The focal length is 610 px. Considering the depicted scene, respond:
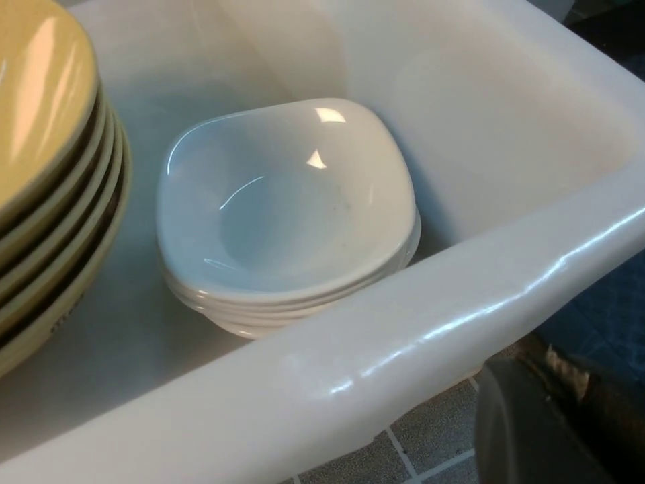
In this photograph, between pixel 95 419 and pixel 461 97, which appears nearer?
pixel 95 419

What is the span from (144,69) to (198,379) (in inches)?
14.68

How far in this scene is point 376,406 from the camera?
0.479 ft

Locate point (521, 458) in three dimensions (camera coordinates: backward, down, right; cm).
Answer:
(-8.5, 3.0, 2.8)

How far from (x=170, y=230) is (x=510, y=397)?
0.702 ft

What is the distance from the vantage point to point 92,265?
0.239m

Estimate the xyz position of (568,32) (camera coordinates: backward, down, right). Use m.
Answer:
(-0.221, -0.075, 0.087)

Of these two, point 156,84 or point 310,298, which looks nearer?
point 310,298

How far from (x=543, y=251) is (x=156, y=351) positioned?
21.4cm

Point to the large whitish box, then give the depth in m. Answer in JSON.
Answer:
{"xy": [475, 282], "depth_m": 0.160}

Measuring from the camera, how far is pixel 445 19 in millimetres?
254

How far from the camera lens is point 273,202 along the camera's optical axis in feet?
1.072

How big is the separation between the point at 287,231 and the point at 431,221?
76 mm

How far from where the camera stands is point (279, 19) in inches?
16.09

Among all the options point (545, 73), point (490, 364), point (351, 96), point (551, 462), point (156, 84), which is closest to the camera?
point (551, 462)

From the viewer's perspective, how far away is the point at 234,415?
14.2 cm

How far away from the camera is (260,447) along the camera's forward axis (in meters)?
0.138

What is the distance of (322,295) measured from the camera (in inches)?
10.14
